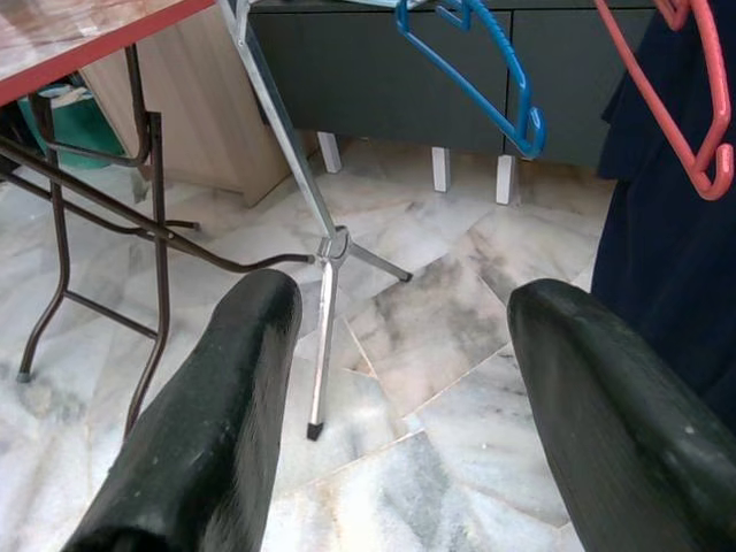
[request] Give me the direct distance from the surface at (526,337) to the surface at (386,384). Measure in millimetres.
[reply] It's about 888 mm.
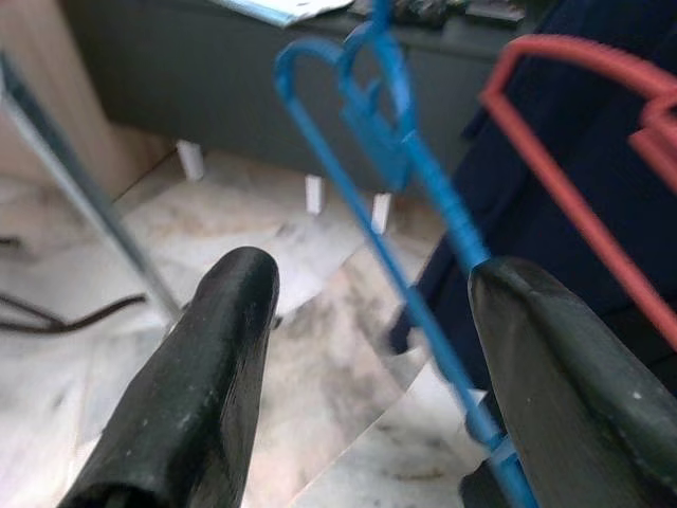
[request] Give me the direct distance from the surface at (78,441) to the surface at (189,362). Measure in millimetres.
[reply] It's about 915 mm.
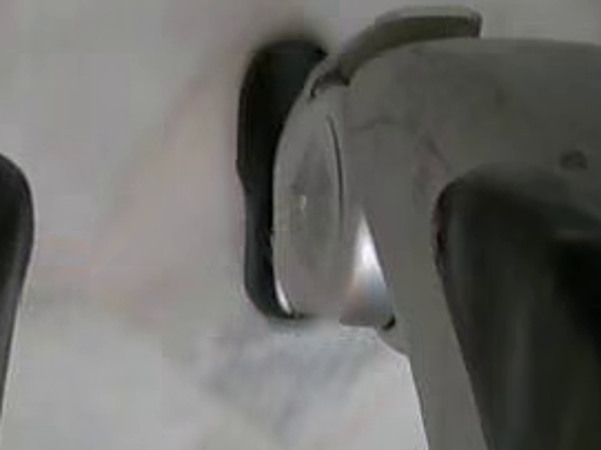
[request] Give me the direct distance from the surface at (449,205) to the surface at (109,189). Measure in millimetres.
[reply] It's about 509 mm.
